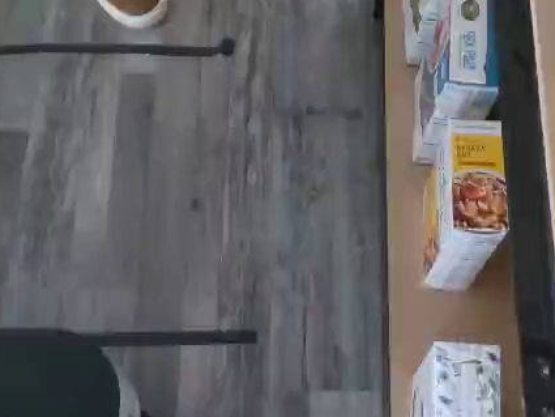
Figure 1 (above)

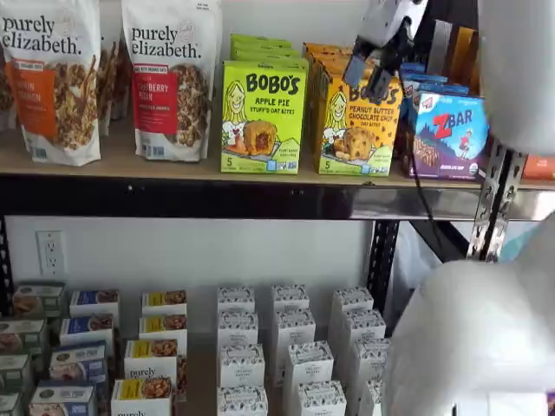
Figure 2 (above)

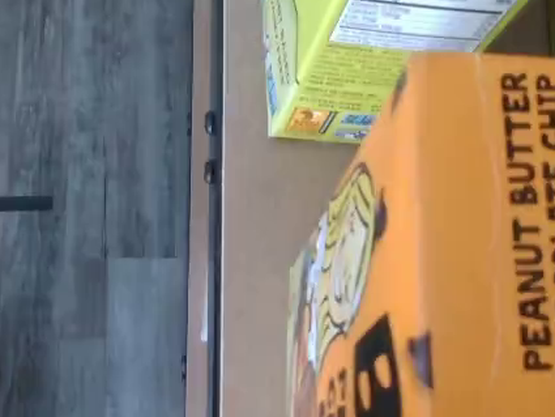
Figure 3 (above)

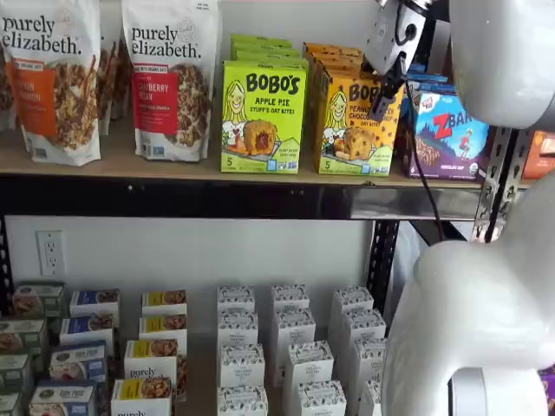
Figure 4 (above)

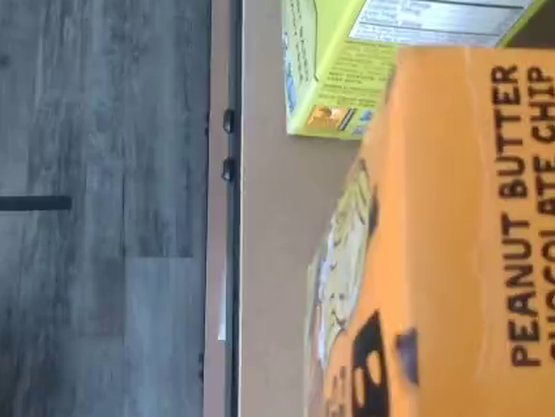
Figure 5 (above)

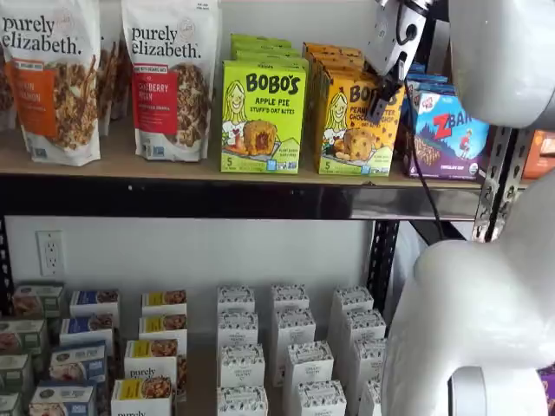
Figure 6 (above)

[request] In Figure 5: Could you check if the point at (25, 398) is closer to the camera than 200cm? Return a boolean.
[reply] True
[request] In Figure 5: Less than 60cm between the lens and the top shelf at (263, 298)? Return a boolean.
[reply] True
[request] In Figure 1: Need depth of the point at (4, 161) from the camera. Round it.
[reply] Close to 115cm.
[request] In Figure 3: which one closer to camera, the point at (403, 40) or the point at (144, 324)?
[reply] It looks like the point at (403, 40) is nearer.
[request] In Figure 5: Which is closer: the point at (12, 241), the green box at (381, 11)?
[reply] The green box at (381, 11) is nearer the lens.
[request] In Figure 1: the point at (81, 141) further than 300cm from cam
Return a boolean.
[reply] False
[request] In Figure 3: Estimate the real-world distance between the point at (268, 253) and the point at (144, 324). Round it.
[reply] Close to 73cm.
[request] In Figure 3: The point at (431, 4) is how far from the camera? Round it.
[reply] About 20cm from the camera.
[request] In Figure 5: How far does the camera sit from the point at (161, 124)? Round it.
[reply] The camera is 106cm from the point at (161, 124).
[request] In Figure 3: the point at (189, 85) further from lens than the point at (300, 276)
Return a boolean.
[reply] True
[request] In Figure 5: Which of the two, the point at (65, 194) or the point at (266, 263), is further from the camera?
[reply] The point at (65, 194) is deeper.
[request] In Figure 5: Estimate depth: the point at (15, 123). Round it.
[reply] 104cm.
